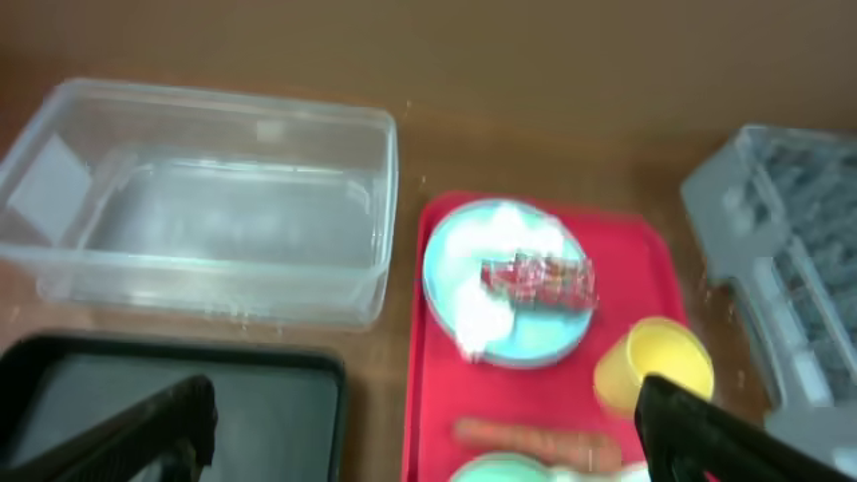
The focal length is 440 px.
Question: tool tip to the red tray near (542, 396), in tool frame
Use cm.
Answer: 11.0 centimeters to the right / 24.5 centimeters down / 23.9 centimeters forward

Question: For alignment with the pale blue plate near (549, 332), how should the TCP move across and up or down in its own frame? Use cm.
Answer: 12.3 centimeters to the right / 20.6 centimeters down

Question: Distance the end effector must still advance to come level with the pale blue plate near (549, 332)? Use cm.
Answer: ~28.7 centimeters

